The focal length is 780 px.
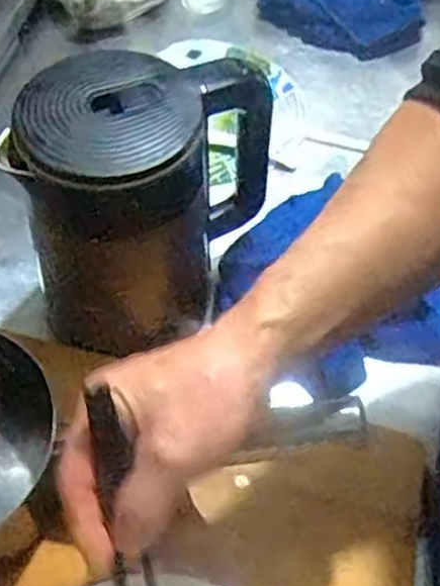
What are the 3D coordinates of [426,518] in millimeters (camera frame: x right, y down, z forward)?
(142, 155, 569)

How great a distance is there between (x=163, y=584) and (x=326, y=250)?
23.2 cm

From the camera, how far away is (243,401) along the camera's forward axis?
40.0 centimetres

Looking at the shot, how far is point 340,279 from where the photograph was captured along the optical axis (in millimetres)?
425

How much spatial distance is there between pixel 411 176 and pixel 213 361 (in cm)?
15.2

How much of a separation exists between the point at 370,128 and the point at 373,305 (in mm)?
435

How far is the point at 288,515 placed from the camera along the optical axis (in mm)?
569

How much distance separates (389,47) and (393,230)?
574 millimetres

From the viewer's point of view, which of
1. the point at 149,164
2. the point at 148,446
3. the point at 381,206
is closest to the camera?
the point at 148,446

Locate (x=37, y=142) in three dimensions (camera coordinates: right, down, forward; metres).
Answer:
(-0.119, -0.098, 0.498)

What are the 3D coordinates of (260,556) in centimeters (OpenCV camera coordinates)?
(2.6, 17.7, 54.9)

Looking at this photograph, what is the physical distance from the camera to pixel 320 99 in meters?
0.865

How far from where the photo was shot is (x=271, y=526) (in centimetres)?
56.3

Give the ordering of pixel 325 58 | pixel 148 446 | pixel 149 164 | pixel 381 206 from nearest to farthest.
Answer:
pixel 148 446, pixel 381 206, pixel 149 164, pixel 325 58

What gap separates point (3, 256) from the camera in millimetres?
742

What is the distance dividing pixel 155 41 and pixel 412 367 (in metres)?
0.504

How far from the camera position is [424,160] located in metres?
0.442

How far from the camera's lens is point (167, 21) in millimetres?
945

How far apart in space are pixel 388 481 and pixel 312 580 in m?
0.093

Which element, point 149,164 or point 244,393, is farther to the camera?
point 149,164

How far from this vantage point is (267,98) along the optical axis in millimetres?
585

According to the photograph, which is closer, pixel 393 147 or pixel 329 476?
pixel 393 147

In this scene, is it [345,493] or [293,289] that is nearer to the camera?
[293,289]
